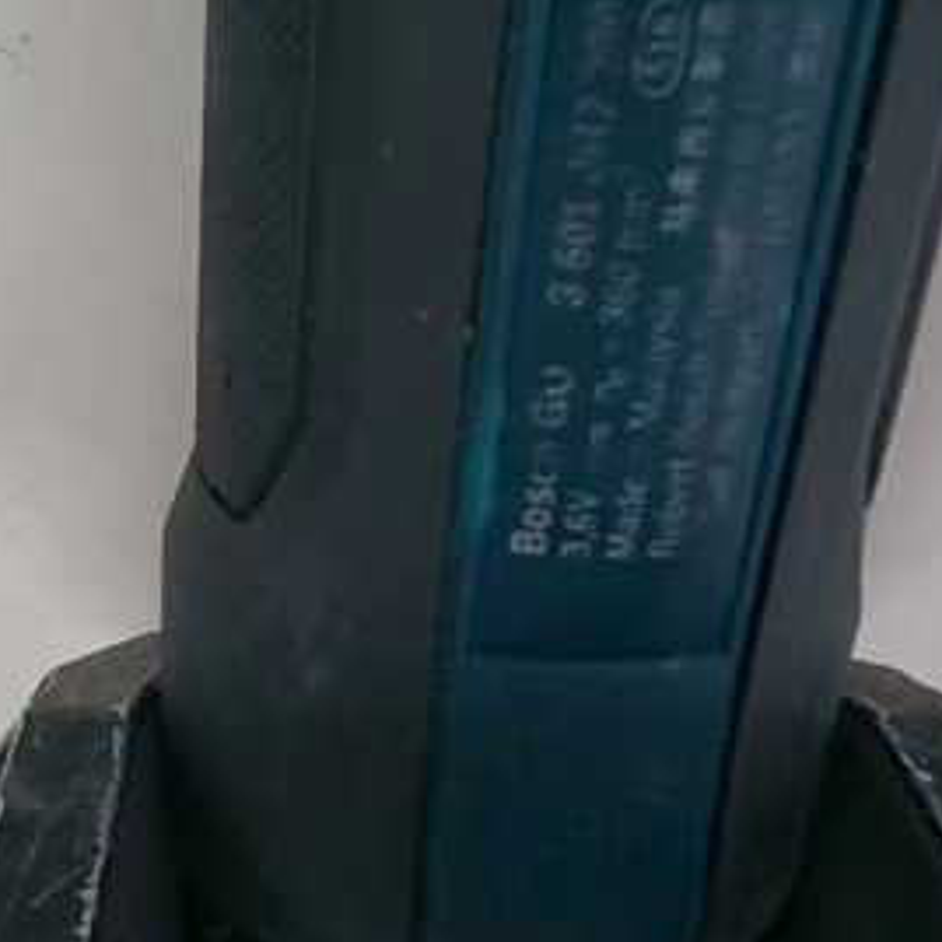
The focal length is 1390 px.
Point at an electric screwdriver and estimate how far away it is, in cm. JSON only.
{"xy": [586, 152], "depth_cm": 5.5}
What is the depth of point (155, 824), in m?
0.077
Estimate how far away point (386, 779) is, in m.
0.067
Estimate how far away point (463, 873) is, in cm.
6.8
